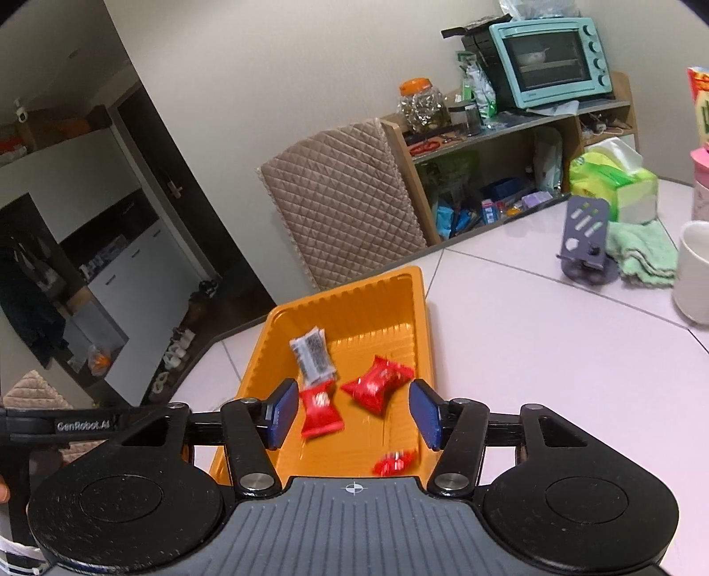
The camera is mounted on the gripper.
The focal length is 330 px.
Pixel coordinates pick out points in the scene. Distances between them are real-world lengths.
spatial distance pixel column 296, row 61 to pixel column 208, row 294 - 2.349 m
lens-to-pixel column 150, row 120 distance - 2.237 m
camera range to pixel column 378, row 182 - 1.009 m
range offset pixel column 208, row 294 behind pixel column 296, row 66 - 1.894 m
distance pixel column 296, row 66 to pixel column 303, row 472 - 1.236 m
